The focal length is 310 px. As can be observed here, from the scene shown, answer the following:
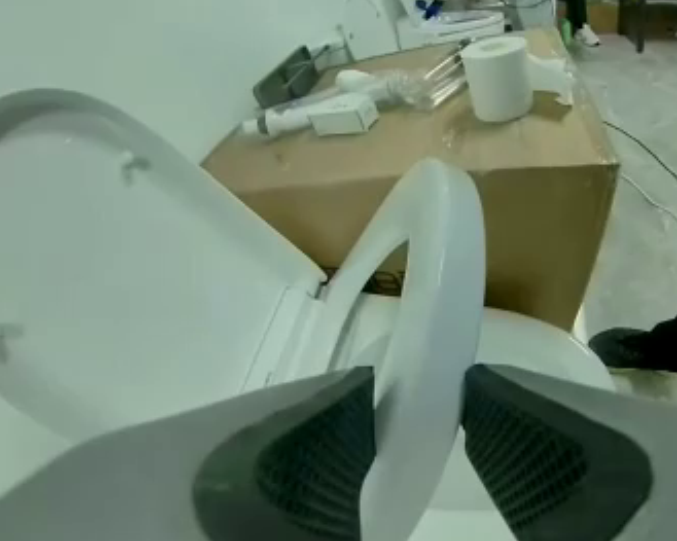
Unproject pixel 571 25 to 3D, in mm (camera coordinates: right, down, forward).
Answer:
(1645, -1801, 1426)

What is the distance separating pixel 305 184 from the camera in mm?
469

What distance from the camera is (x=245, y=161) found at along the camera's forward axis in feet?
2.050

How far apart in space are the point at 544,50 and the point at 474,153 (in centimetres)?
37.7

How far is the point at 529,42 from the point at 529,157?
1.492 ft

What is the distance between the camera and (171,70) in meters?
0.605

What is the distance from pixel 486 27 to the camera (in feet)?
4.205

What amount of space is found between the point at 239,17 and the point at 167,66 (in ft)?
0.966

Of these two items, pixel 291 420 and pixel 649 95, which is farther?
pixel 649 95

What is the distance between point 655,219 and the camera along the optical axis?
68.9cm

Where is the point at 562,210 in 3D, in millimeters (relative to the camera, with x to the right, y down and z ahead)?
(267, -66, 305)

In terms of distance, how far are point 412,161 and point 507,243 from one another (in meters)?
0.176

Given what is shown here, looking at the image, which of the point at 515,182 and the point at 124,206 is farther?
the point at 124,206

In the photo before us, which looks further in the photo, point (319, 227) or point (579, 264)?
point (319, 227)

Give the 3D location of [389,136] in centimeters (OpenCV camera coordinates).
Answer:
(7.8, -21.8, 47.1)

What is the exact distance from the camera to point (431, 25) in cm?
140.6

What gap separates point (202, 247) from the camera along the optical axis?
0.465m

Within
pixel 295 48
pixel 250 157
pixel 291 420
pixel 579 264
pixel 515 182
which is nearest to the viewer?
pixel 291 420

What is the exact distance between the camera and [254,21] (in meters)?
0.753

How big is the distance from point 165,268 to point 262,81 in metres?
0.527

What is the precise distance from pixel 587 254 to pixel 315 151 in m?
0.481

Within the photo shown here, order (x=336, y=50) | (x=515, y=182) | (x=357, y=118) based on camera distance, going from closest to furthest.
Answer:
(x=515, y=182)
(x=357, y=118)
(x=336, y=50)

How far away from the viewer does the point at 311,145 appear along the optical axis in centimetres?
56.5
